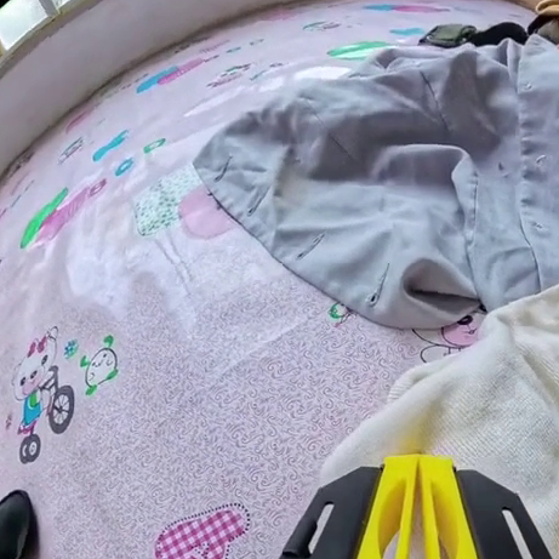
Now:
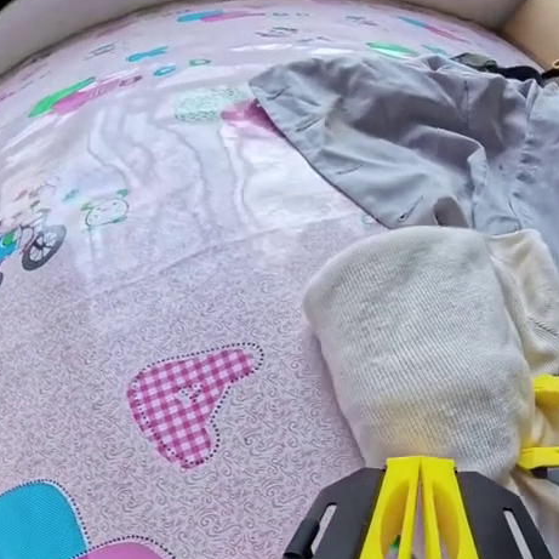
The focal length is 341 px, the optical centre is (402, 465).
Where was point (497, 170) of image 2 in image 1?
[497, 172]
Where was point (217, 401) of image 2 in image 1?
[223, 558]
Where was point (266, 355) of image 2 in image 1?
[251, 515]
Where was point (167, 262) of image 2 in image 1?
[157, 420]
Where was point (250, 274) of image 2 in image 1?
[226, 424]
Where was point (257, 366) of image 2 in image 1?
[246, 527]
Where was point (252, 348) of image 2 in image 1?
[239, 509]
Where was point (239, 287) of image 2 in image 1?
[219, 442]
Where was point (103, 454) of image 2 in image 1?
out of view
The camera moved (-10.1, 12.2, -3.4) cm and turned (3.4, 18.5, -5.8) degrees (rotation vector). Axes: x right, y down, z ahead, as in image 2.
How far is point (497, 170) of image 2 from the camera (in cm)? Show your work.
Same point in image 1: (497, 172)
Lens distortion: too large to triangulate
Depth ≈ 36.9 cm
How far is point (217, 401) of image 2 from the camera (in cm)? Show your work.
Same point in image 1: (223, 558)
Lens distortion: too large to triangulate
Depth ≈ 23.0 cm
